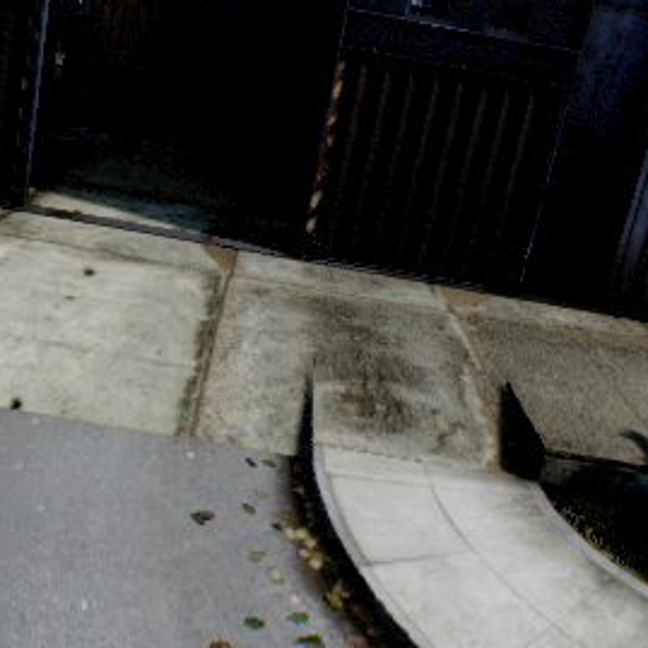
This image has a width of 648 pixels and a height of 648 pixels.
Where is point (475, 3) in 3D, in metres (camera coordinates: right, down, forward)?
(2.90, -6.10, 13.93)

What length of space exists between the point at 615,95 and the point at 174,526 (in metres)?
11.7

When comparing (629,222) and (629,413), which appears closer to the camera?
(629,413)

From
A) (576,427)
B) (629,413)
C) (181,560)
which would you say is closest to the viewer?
(181,560)

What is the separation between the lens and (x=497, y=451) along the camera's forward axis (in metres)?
11.1

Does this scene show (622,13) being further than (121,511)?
Yes

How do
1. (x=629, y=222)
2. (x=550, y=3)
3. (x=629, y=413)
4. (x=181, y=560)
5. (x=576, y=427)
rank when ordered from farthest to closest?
(x=629, y=222)
(x=550, y=3)
(x=629, y=413)
(x=576, y=427)
(x=181, y=560)

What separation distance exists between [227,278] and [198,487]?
5246 millimetres

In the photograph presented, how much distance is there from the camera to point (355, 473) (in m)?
10.0

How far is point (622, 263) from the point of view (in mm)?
16280

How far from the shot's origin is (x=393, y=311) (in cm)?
1402

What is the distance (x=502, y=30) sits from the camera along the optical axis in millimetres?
14140

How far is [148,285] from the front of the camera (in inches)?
506

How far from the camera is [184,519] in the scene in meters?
8.88

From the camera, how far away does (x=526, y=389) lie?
39.8 feet

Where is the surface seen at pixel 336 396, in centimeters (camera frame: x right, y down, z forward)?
(16, 94, 1126)

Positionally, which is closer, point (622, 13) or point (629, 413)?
point (629, 413)

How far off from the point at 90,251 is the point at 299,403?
523 cm

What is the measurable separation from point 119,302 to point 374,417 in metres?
4.29

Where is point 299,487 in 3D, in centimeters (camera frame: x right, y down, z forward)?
(-31, 190, 983)

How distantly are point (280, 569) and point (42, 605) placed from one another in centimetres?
235

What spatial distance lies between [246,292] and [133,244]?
2.73m

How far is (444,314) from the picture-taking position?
47.4 ft
